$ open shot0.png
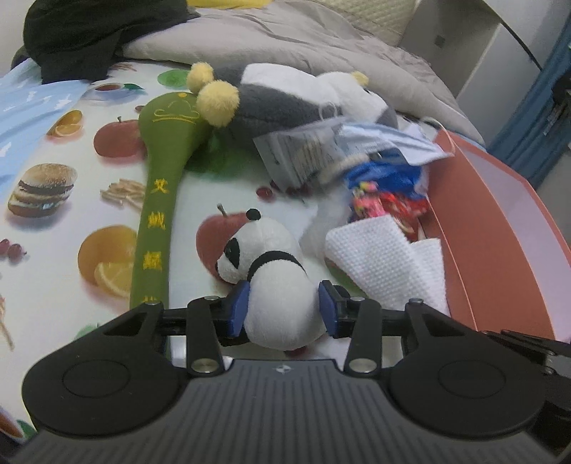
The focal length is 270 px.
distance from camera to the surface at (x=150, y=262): 7.1 inches
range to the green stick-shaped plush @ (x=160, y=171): 9.2 inches
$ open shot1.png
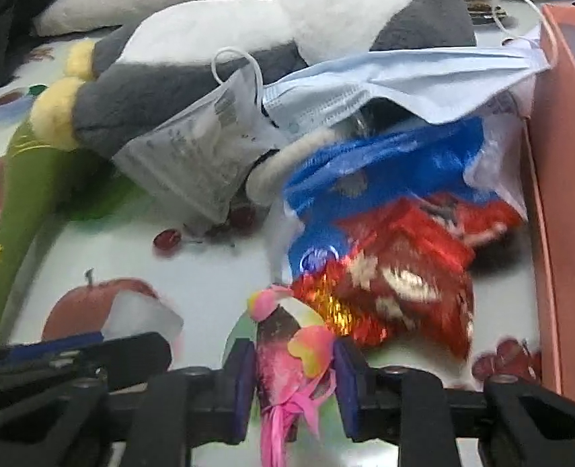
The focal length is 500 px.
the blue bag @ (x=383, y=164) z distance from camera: 10.6 inches
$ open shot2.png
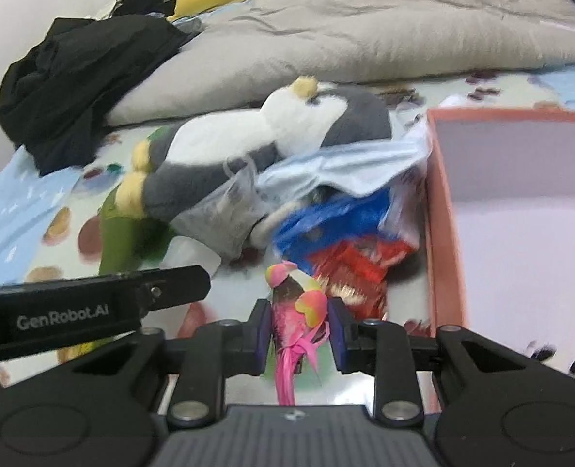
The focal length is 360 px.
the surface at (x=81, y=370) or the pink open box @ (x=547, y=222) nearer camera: the surface at (x=81, y=370)
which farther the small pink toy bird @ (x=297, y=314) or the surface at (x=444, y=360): the small pink toy bird @ (x=297, y=314)
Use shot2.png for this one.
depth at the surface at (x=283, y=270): 5.8 inches
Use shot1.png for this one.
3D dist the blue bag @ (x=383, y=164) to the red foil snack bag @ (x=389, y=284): 2.8 inches
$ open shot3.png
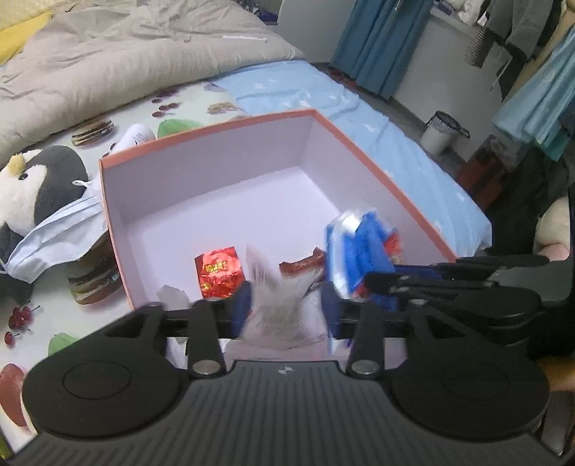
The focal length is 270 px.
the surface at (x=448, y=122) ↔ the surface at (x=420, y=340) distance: 80.6 inches
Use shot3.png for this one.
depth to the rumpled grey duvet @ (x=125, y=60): 16.3 inches
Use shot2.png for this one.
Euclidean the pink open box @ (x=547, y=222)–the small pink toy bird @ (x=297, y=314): 13.4 inches
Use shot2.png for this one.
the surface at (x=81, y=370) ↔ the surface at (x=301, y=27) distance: 30.6 inches
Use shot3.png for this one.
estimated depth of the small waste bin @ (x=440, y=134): 64.3 inches
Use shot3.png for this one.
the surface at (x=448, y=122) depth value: 62.8 inches
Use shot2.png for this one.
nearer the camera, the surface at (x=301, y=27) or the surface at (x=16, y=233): the surface at (x=16, y=233)
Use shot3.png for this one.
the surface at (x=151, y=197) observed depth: 12.7 inches
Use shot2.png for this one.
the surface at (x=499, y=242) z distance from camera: 12.8 inches
